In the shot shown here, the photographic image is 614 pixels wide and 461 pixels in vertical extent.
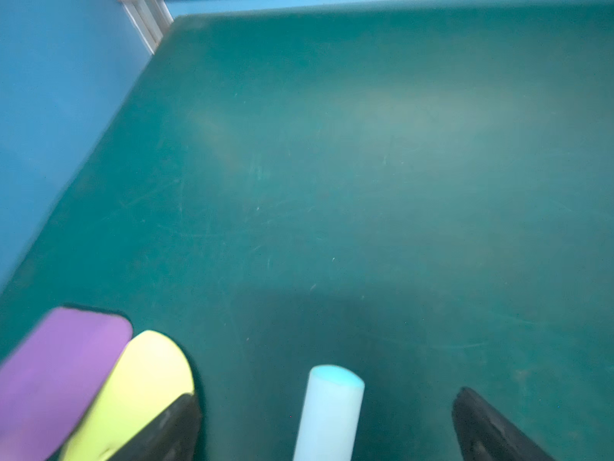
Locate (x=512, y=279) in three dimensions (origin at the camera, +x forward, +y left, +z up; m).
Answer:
(0.146, -0.124, -0.027)

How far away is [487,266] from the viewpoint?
152 mm

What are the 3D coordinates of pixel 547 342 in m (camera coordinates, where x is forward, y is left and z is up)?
(0.127, -0.131, -0.056)

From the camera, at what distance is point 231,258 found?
181 millimetres

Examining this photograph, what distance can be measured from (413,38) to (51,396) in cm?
39.3

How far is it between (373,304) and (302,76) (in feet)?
0.735

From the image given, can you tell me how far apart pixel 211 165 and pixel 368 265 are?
0.154 meters

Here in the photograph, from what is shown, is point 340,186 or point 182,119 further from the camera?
point 182,119

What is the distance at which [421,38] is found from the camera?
10.88 inches

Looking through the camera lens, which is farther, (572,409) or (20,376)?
(20,376)

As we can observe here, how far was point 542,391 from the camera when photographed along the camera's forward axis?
4.59 inches

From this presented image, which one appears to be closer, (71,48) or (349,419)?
(349,419)

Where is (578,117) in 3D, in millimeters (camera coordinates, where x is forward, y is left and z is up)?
(198, -213, 82)

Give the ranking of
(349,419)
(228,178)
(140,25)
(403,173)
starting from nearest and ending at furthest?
1. (349,419)
2. (403,173)
3. (228,178)
4. (140,25)

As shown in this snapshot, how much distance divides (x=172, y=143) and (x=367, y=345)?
0.231m

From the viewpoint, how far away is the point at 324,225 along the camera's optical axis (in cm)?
18.3

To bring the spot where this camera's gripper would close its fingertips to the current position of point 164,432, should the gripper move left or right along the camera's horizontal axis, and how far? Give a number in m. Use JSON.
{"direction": "left", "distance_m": 0.046}

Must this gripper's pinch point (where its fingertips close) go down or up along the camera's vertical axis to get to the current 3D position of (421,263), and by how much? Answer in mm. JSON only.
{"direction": "up", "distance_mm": 39}

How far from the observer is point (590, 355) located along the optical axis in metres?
0.121

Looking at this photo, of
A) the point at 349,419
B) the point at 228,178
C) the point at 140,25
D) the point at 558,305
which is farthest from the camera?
the point at 140,25

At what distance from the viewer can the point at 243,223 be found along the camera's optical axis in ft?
0.636

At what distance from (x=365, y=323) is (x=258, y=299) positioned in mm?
68

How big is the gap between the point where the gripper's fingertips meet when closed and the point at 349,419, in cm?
2.5

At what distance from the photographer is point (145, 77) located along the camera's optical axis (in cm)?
31.2

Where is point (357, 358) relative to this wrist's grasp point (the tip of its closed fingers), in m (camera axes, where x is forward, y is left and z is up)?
(0.049, -0.023, -0.007)

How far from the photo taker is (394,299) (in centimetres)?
15.0

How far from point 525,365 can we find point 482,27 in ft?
0.995
